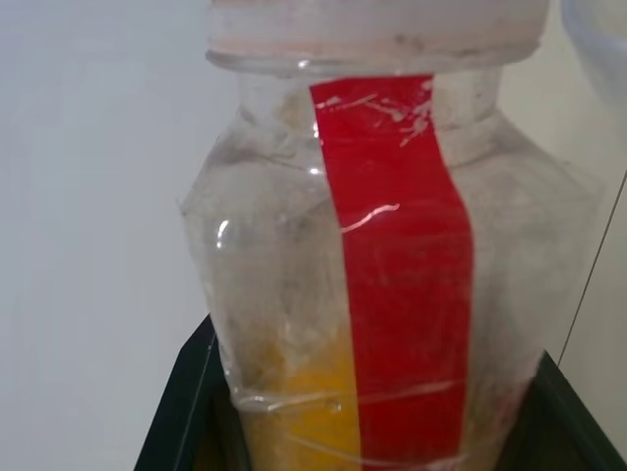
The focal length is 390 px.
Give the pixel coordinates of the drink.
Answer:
[293, 411]

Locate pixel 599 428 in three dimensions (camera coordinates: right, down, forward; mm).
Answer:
(45, 30, 61)

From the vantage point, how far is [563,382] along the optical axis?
67 millimetres

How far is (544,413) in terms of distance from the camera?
6.6 cm

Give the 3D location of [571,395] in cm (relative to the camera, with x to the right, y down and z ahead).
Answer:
(4.4, 2.7, 6.5)

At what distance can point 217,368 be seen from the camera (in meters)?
0.066

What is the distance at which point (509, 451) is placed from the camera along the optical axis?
0.233ft

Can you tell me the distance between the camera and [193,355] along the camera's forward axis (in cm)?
6.9

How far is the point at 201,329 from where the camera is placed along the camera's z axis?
0.242ft

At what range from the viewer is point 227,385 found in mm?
65

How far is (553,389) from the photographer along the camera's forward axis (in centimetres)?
6.6
